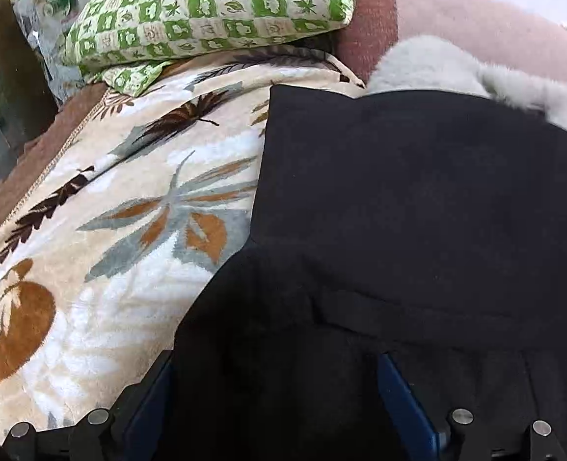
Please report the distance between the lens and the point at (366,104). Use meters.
Somewhere near 0.197 m.
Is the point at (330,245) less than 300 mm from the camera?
Yep
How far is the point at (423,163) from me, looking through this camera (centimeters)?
Maybe 15.7 cm.
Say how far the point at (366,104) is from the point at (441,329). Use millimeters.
About 155 mm.
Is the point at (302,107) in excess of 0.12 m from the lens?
Yep
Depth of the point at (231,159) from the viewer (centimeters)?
Around 27.4 cm.
